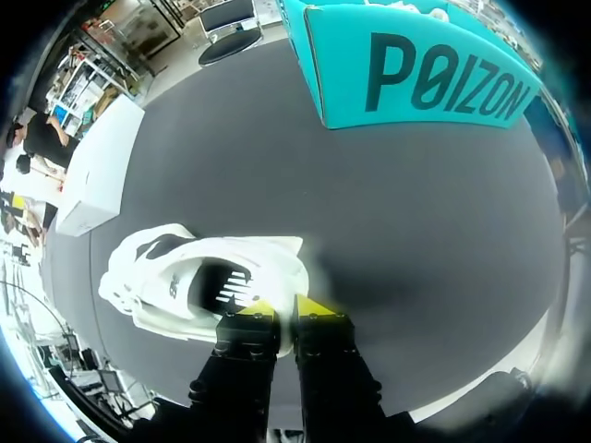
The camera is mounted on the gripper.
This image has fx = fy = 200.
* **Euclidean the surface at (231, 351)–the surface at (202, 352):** 0.20m
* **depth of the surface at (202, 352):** 0.20m
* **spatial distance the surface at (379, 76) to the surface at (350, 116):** 0.07m
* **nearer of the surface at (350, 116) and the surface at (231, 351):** the surface at (231, 351)
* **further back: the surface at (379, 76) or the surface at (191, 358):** the surface at (191, 358)
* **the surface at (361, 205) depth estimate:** 0.19m
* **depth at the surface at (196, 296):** 0.14m
